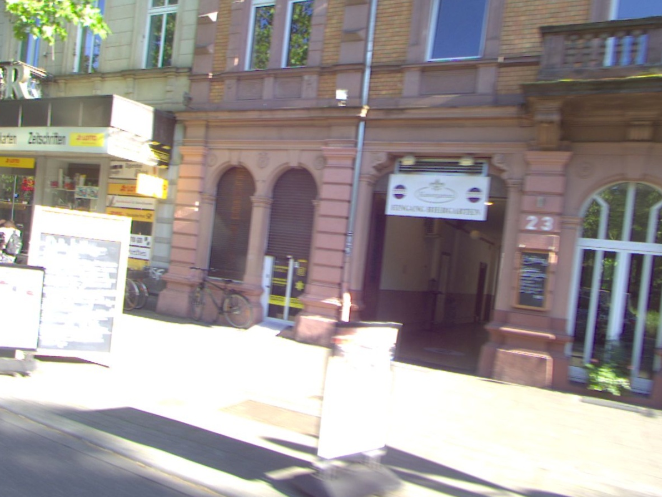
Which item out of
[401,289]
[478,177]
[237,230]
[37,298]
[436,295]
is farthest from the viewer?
[436,295]

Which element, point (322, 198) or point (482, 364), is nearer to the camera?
point (482, 364)

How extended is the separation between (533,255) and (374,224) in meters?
3.22

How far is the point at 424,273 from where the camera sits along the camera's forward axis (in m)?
15.9

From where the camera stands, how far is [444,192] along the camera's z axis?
10.2 m

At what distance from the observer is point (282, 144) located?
11.3 metres

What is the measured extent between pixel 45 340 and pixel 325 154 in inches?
241

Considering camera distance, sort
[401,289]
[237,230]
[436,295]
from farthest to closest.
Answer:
[436,295] > [401,289] > [237,230]

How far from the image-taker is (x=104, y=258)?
6942mm

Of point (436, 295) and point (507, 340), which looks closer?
point (507, 340)

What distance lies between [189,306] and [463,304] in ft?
39.0

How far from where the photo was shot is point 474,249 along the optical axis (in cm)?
2123

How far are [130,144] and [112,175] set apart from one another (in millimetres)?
2360

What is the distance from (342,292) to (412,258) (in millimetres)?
4840

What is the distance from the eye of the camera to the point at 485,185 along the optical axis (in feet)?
32.3

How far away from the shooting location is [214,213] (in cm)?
1224

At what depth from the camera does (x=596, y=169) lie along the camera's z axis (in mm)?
8852

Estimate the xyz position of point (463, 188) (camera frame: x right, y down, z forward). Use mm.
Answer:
(2372, -1025, 10018)

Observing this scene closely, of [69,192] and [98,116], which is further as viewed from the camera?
[69,192]

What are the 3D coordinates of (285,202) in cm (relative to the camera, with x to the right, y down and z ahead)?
(-96, -91, 1147)

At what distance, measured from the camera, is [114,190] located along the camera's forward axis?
1336cm

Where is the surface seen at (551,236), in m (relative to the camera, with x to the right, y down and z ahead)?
(3.52, -0.18, 8.90)

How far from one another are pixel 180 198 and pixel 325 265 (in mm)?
3834
